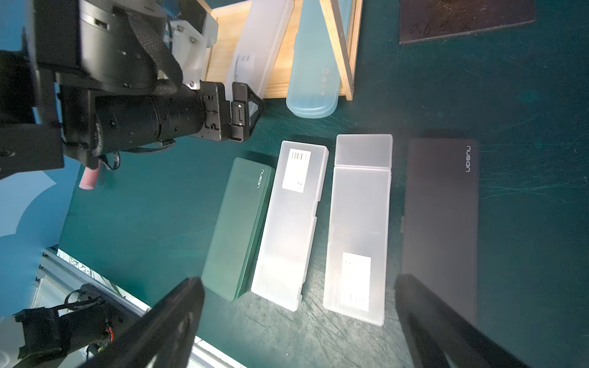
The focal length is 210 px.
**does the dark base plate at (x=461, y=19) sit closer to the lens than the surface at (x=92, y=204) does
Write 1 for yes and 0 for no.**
1

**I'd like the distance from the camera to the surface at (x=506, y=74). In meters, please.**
That's 0.246 m.

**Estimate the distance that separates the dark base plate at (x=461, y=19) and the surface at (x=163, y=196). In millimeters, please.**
It comes to 561 mm.

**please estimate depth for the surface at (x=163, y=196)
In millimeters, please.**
Somewhere near 424 mm.

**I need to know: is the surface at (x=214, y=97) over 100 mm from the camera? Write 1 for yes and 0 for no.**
1

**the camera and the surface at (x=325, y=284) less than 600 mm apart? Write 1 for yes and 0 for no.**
1

